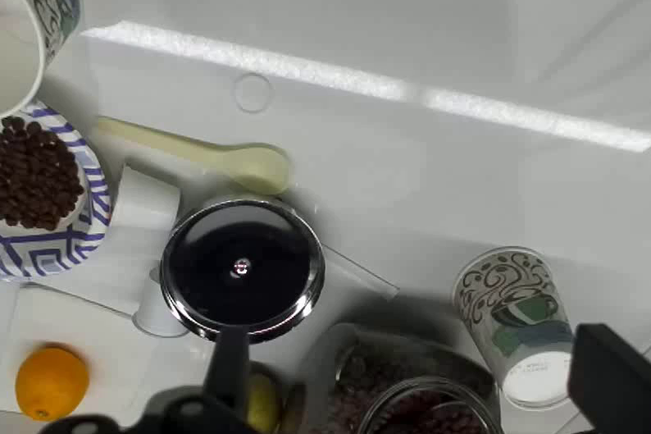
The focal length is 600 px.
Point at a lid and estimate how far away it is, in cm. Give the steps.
Position in the image: (242, 266)
Opposite edges: (161, 264), (323, 273)
Span in the image = sqrt((323 - 161)^2 + (273 - 264)^2) = 162 px
Real span: about 12.7 cm
Depth = focal length * real span / span in the image = 600 * 12.7 / 162 = 47.0 cm
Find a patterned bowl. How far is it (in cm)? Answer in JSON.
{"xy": [16, 251], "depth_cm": 47.7}
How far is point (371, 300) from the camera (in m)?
0.53
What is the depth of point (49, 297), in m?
0.53
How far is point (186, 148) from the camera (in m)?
0.45
